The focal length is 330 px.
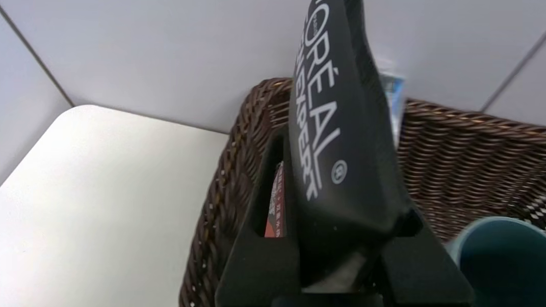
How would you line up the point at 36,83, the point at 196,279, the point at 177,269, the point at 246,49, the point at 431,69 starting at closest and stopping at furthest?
the point at 196,279 → the point at 431,69 → the point at 246,49 → the point at 177,269 → the point at 36,83

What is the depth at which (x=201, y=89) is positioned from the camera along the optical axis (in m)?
0.32

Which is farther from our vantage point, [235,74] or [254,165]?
[235,74]

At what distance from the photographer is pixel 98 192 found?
32.5cm

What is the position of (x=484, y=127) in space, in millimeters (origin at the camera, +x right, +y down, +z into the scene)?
(162, -20, 240)

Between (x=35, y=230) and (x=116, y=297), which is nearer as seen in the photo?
(x=116, y=297)

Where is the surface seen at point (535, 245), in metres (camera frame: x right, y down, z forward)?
(0.158, 0.056, 0.187)

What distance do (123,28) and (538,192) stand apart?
0.39m

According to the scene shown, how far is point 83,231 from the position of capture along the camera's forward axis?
0.997 feet

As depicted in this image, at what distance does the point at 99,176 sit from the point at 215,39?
0.18 metres

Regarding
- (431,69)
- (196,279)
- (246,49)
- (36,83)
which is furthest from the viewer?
(36,83)

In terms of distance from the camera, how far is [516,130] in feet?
0.78

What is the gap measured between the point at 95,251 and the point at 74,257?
0.02 metres

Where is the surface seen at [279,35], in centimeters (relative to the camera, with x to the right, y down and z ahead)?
(0.5, -8.8, 24.5)

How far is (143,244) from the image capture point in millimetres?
298

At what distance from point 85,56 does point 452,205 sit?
0.38 metres

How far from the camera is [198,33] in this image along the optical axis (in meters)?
0.26

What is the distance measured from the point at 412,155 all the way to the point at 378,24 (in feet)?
0.40

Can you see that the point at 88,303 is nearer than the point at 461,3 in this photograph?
No

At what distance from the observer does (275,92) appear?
0.824ft

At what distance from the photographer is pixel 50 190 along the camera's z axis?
325 mm

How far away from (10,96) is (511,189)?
470mm

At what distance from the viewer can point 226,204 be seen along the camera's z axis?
211 mm
